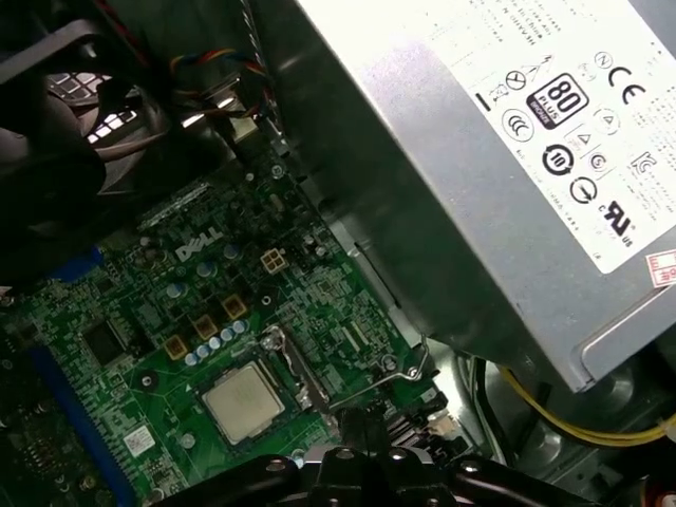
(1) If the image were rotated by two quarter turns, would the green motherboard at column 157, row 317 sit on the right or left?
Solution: right
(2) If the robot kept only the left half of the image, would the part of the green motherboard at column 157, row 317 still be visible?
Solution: yes
